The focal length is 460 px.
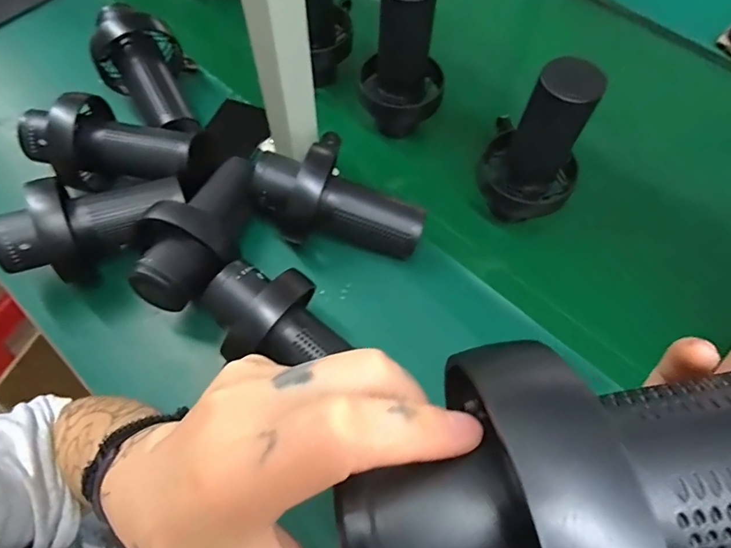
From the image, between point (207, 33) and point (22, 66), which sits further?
point (207, 33)

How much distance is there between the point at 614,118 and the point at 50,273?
0.808 m

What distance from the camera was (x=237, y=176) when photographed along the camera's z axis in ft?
1.535

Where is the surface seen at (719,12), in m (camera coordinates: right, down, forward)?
(0.496, -0.366, 0.674)

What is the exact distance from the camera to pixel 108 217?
1.468 ft

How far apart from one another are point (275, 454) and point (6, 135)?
2.165 feet

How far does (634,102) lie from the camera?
71.5cm

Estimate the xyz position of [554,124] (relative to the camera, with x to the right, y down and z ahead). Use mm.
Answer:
(170, -135, 427)

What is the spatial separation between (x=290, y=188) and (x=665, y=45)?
61.1 cm

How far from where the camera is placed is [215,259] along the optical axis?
0.420 metres

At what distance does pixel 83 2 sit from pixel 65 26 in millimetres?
45

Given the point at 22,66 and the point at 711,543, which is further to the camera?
the point at 22,66

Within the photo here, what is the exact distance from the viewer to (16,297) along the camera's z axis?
0.486 metres

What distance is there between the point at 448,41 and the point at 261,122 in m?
0.423

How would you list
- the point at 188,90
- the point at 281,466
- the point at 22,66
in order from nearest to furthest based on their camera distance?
the point at 281,466
the point at 188,90
the point at 22,66

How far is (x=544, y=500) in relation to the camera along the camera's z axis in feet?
0.370

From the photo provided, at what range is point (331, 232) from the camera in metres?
0.490

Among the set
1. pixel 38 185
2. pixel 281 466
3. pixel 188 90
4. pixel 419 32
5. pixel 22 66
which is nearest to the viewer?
pixel 281 466

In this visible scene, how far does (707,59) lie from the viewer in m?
0.653

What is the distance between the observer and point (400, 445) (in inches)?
4.53

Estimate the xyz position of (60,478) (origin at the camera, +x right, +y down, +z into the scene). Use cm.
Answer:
(-19.2, 12.9, 27.9)

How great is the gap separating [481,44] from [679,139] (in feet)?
1.115

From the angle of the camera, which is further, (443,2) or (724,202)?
(443,2)
